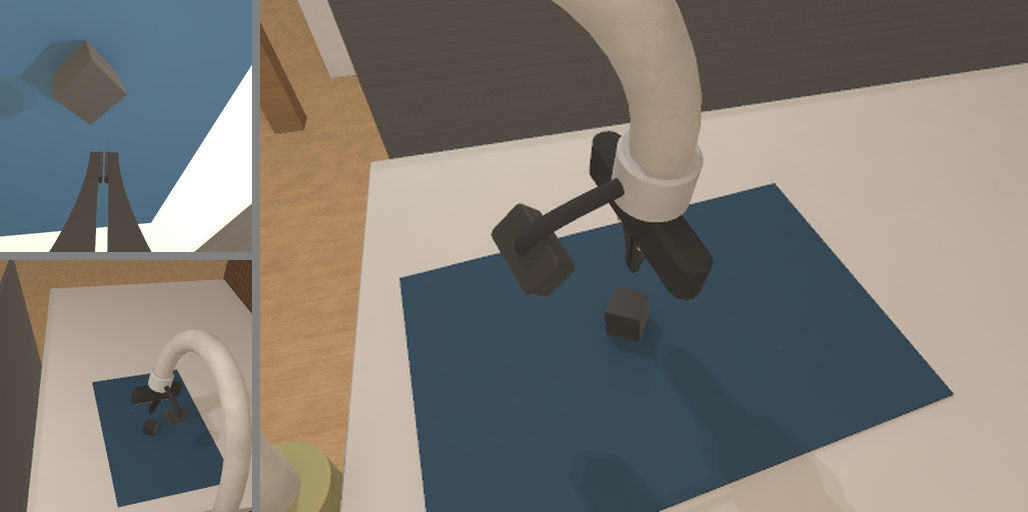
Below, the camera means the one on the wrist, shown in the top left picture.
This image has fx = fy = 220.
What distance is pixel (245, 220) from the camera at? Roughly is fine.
59 centimeters.
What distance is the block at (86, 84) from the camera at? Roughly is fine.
14 centimeters.
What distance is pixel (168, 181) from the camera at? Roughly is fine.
30 centimeters.
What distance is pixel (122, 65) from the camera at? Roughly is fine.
17 centimeters.
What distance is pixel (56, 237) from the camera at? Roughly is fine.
33 centimeters.
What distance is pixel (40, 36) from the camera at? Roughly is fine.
14 centimeters.
